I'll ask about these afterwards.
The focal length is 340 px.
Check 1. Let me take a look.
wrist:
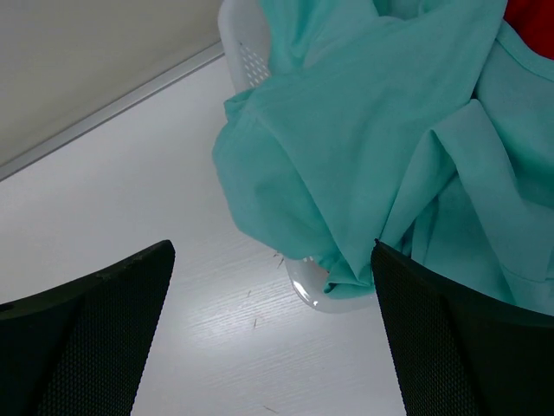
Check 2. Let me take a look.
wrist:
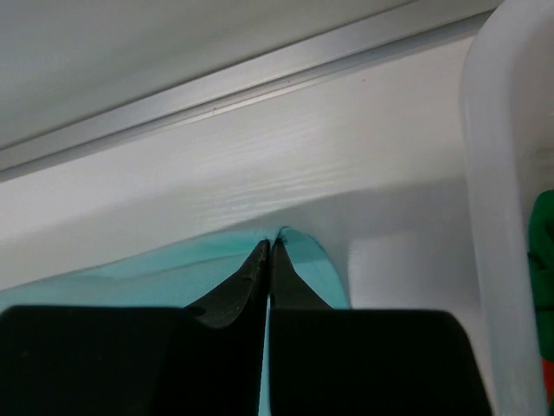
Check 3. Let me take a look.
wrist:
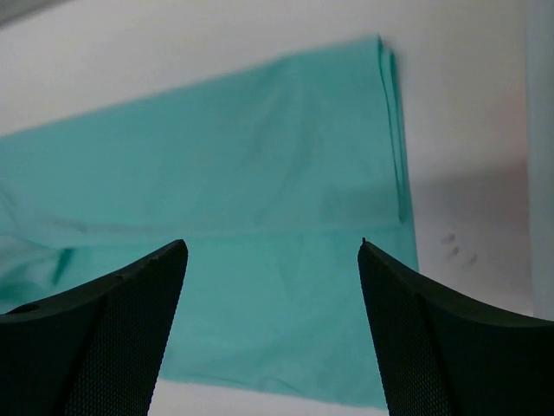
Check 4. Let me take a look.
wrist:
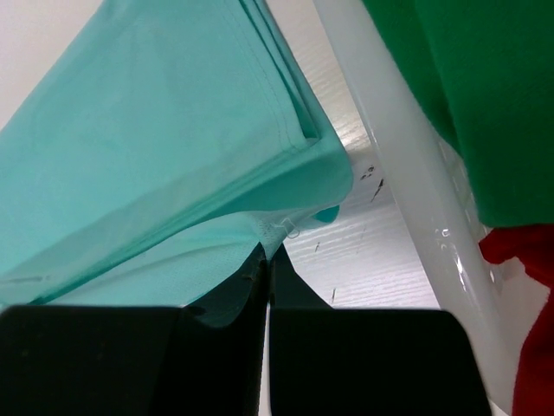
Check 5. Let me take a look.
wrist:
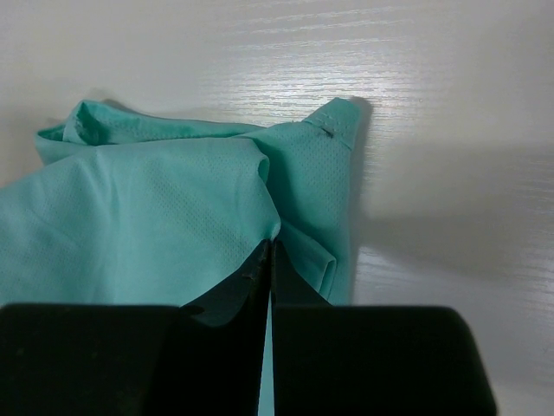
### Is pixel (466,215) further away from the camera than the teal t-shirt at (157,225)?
Nope

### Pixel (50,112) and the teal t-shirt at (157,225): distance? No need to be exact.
Around 13 centimeters, point to point.

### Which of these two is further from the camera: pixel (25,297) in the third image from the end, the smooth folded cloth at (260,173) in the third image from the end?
It's pixel (25,297) in the third image from the end.

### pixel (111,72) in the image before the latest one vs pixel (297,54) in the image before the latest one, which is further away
Pixel (111,72) in the image before the latest one is the farther one.

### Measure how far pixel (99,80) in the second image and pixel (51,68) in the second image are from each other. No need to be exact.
About 4 centimeters, straight-line.

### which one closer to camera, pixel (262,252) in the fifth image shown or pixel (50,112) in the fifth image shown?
Pixel (262,252) in the fifth image shown, it seems.

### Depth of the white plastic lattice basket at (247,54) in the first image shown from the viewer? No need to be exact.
That's 37 centimeters.

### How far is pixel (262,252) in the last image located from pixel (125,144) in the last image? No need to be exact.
Looks like 10 centimeters.

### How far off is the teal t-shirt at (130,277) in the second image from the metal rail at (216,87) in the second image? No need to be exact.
Close to 18 centimeters.

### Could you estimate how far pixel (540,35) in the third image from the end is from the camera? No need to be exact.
Estimated at 15 centimeters.

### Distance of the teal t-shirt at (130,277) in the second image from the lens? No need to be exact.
The depth is 30 centimeters.

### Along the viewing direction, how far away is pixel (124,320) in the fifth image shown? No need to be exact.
That's 3 centimeters.

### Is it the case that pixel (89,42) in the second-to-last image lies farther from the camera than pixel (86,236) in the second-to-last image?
Nope

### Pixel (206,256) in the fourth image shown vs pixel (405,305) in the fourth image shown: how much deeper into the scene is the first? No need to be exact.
Something like 3 centimeters.

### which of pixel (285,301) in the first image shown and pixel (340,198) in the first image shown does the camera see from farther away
Pixel (285,301) in the first image shown is deeper.

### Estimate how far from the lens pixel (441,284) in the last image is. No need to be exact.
It's about 15 centimeters away.

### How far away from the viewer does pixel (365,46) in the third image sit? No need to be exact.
Roughly 28 centimeters from the viewpoint.

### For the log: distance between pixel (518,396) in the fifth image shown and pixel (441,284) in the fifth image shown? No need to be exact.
Around 6 centimeters.

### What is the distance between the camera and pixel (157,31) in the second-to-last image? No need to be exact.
I'd estimate 22 centimeters.

